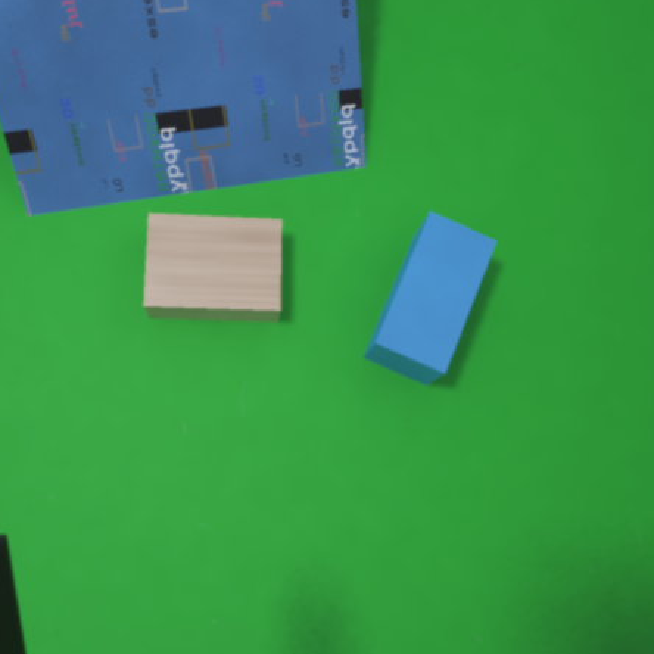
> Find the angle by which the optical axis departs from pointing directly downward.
About 15 deg.
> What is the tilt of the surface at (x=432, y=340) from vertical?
About 90 deg.
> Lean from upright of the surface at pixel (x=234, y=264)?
About 90 deg.
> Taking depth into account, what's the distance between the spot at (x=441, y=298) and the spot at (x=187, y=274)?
About 9.4 cm.
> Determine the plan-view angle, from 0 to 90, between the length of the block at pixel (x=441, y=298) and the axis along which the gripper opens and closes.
About 68 deg.
